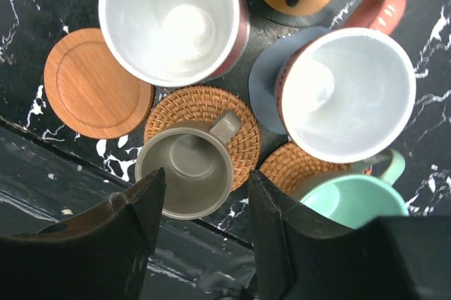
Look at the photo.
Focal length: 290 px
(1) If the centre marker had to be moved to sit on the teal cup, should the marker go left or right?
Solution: right
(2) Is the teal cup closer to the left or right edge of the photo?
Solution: right
